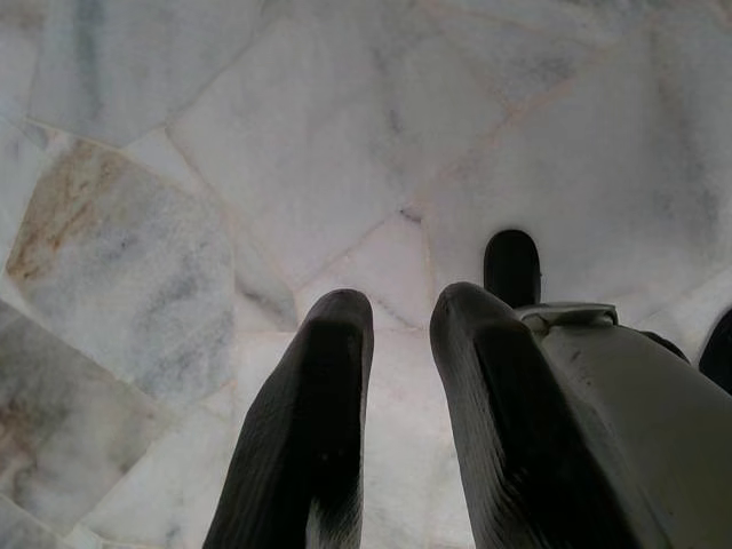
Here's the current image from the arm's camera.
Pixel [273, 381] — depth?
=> Pixel [273, 381] has a depth from the camera of 77 mm.
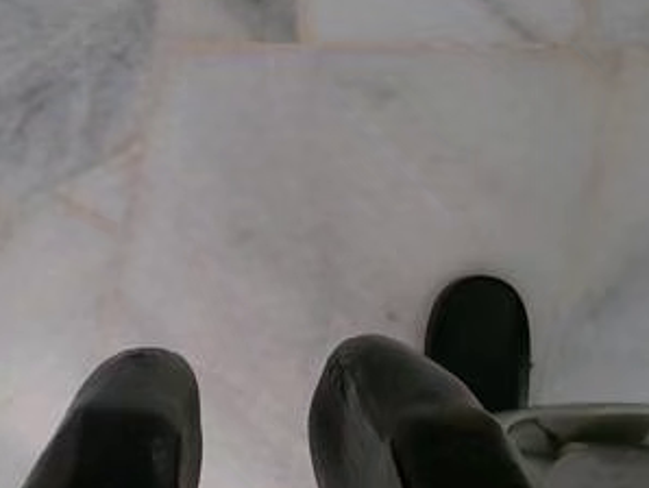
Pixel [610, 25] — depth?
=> Pixel [610, 25] has a depth from the camera of 673 mm.
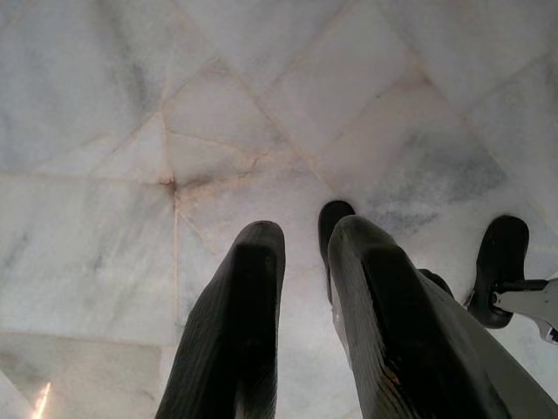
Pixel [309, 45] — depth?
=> Pixel [309, 45] has a depth from the camera of 631 mm.
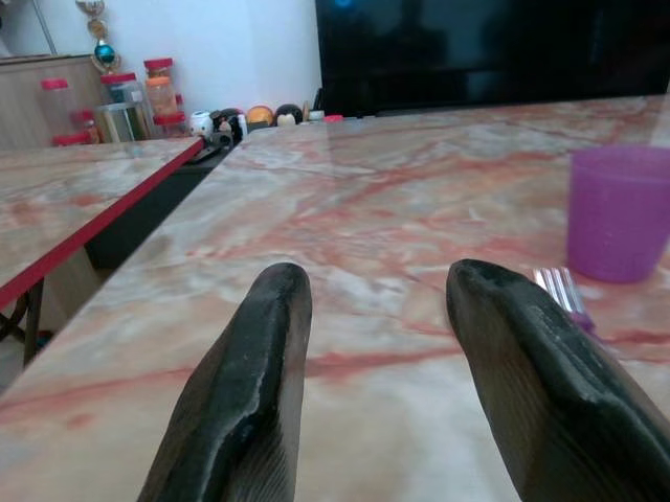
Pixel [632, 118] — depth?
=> Pixel [632, 118] has a depth from the camera of 701 mm.
